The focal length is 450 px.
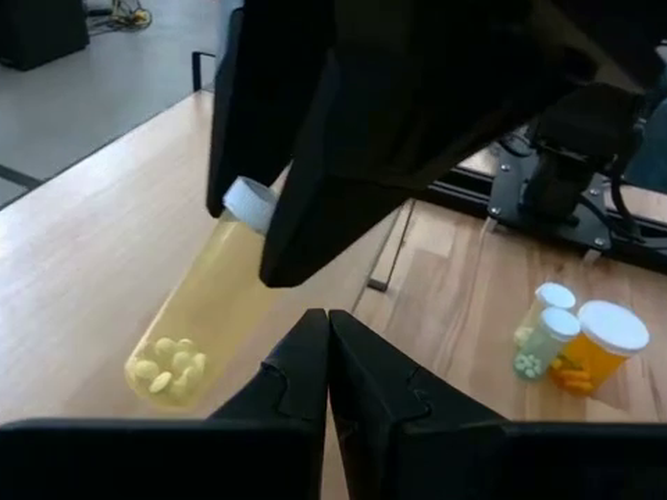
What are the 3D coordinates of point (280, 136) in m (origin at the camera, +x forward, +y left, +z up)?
(0.115, 0.014, 0.029)

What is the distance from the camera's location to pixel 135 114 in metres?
2.36

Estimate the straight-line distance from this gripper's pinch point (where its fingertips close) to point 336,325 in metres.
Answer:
0.02

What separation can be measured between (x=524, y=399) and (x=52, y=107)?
2734 millimetres

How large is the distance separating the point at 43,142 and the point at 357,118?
247.7 centimetres

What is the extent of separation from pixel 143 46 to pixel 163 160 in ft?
11.04

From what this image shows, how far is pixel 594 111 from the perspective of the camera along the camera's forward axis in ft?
1.43

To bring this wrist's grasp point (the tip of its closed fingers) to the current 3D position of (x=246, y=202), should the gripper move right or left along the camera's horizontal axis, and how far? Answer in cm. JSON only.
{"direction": "left", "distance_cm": 2.0}

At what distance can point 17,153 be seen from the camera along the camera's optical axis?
1955mm

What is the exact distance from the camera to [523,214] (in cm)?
51.2

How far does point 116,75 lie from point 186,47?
26.06 inches

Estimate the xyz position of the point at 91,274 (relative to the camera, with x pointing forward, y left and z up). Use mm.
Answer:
(204, 116, -12)

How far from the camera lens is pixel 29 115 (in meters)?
2.23

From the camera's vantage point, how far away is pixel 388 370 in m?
0.07

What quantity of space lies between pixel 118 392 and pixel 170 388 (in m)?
0.07

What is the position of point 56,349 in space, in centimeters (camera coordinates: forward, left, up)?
(17.2, 11.2, -4.0)

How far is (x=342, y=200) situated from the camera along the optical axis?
0.09 metres

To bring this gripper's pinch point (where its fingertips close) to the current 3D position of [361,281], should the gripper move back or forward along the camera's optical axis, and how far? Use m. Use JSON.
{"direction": "forward", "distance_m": 0.117}

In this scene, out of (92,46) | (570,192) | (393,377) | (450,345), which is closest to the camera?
(393,377)

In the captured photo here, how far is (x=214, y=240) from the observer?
110 mm

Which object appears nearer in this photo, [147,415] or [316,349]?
[316,349]

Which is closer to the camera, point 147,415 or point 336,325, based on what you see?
point 336,325

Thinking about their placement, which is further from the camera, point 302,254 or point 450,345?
point 450,345

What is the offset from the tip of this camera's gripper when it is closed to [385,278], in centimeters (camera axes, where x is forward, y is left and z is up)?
(33.2, -4.9, -0.8)

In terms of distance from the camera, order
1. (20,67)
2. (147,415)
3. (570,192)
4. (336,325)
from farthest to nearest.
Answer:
(20,67) → (570,192) → (147,415) → (336,325)

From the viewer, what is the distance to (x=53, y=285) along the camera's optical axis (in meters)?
0.20

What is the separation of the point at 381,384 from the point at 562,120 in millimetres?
457
